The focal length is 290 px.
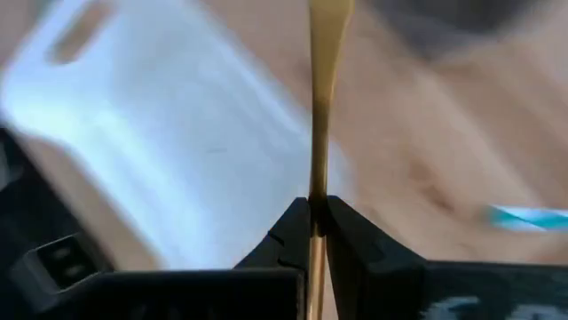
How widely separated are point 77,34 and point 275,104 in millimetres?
197

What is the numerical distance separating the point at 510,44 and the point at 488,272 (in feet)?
0.74

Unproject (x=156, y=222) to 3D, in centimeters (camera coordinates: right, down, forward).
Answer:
(-12.1, 5.6, 26.0)

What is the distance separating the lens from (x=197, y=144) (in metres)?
0.24

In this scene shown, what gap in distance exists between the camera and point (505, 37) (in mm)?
197

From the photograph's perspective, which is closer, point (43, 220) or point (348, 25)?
point (348, 25)

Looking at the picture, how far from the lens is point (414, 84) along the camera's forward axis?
0.21 meters

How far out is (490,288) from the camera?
3.5cm

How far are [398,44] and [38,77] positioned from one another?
32.4cm

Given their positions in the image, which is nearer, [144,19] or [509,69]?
[509,69]

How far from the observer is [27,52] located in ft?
0.89

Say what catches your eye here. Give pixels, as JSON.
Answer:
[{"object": "tan wood-coloured utensil", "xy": [321, 89]}]

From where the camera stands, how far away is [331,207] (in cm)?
9.3

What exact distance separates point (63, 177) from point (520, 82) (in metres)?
0.39

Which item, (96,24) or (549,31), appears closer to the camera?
(549,31)

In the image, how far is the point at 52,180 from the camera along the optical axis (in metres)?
0.28

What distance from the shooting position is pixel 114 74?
0.831 ft

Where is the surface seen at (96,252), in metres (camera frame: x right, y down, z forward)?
(-0.177, 0.083, 0.260)
